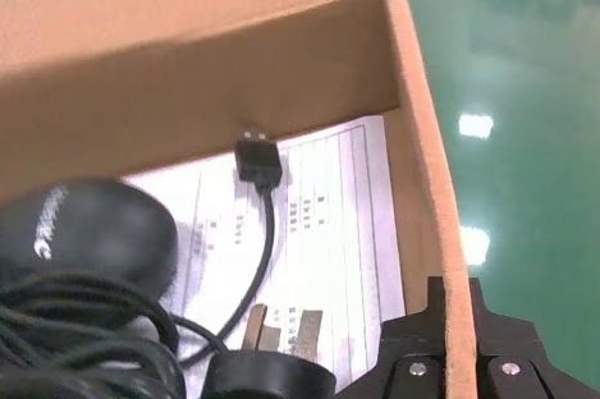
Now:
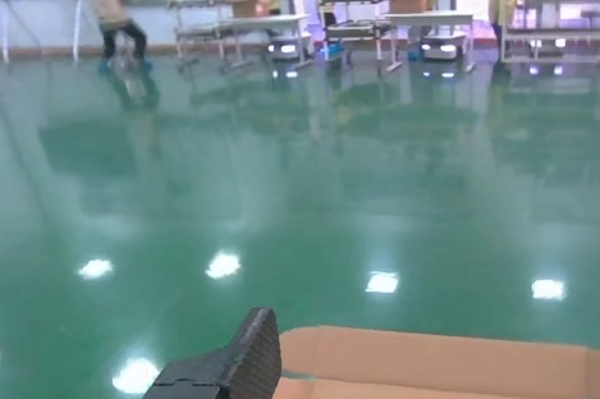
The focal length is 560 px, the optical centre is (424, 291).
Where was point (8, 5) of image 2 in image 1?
out of view
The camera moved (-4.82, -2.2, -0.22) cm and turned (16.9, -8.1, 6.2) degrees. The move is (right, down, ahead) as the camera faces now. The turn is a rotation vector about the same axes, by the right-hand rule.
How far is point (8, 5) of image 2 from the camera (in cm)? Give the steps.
Same point in image 1: out of view, so can't triangulate
Estimated depth ≈ 572.2 cm
